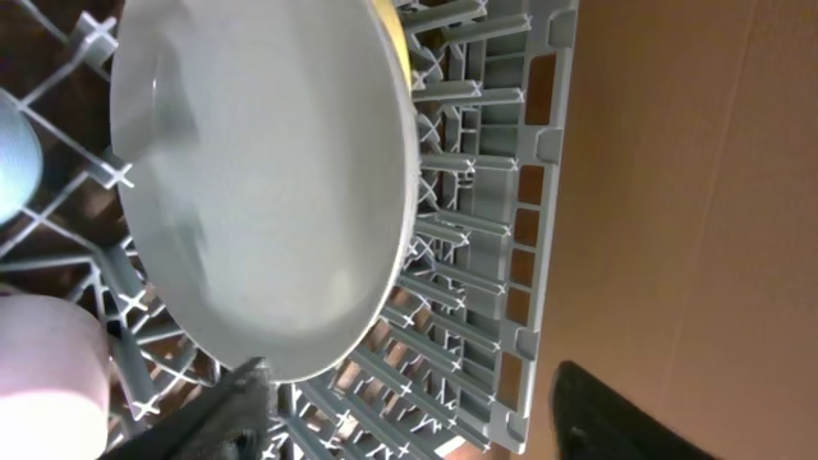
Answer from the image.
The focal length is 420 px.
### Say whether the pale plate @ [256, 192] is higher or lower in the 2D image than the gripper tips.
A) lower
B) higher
B

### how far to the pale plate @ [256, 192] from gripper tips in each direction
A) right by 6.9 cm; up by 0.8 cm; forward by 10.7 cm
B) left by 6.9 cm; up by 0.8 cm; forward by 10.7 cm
B

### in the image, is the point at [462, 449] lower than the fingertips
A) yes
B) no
A

